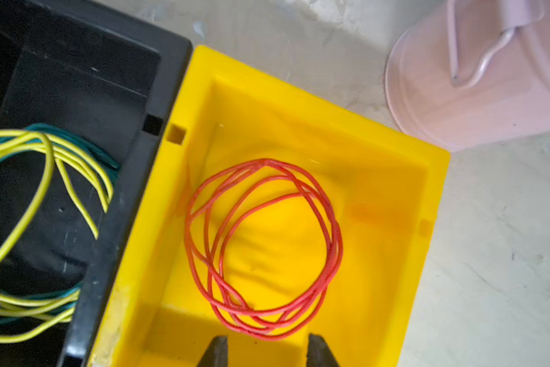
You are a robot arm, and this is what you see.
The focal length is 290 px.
Q: After mirroring the image top-to-bottom, is the yellow bin at [388, 186] on the left or right side?
A: right
Q: Should the operator aim the camera further right or left to push the black bin at [122, 222] out of the frame sooner?
A: right
Q: If this photo were printed as a transparency, would the black bin at [122, 222] appear on the left or right when viewed face-up?
A: left
